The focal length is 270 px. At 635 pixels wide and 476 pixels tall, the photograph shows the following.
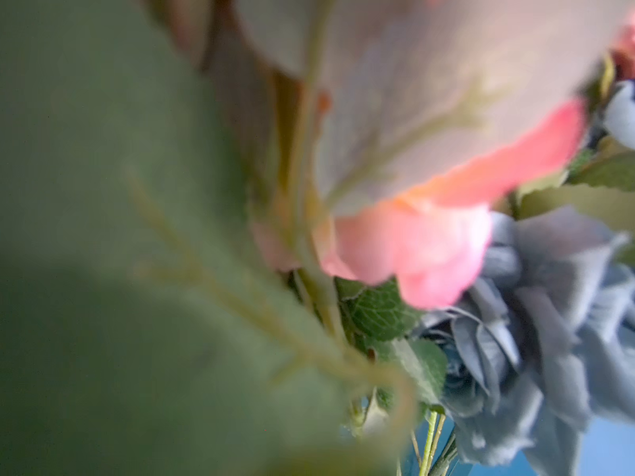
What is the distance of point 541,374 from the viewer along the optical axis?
70mm

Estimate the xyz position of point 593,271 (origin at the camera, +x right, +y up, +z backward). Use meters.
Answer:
(0.063, -0.008, -0.065)

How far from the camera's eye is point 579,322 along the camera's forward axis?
71 millimetres

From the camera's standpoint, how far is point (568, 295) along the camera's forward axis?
7.1 cm

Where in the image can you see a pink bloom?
(418, 252)

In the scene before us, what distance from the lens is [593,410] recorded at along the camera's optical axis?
6.5 cm

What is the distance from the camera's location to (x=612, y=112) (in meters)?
0.089

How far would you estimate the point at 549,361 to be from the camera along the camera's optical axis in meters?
0.069

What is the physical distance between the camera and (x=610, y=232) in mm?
63

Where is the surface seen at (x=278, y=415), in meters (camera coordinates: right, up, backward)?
(-0.009, -0.037, -0.056)

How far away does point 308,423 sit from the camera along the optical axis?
0.200 ft
